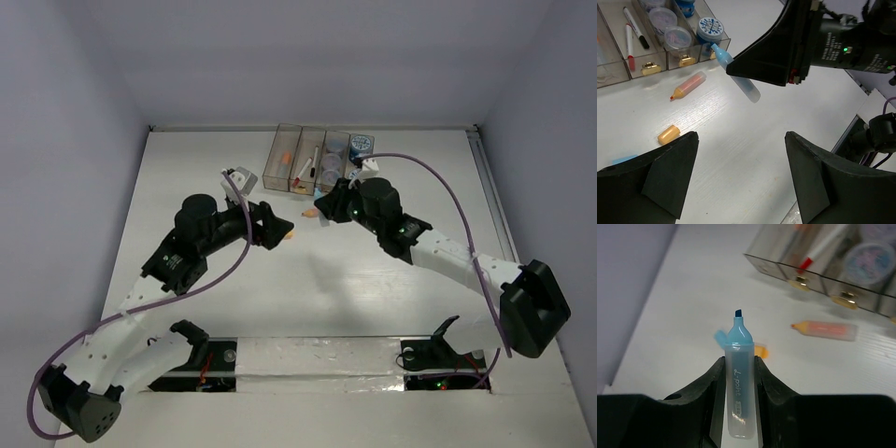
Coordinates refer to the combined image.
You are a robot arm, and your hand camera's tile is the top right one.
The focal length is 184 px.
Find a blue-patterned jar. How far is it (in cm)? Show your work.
Location: (710, 28)
Edge pixels: (706, 55), (712, 18)
Apparent size = √((712 - 706)² + (55 - 18)²) = 37 px
Real size ≈ 9.2 cm
Distance = focal length × real size / apparent size = 184 × 9.2 / 37 = 45.8 cm
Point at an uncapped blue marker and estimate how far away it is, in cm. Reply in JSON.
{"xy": [737, 78], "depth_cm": 26.0}
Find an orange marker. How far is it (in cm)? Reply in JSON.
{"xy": [688, 85], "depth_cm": 41.6}
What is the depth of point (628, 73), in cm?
36.7
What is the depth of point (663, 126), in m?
0.375
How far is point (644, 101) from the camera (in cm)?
38.0
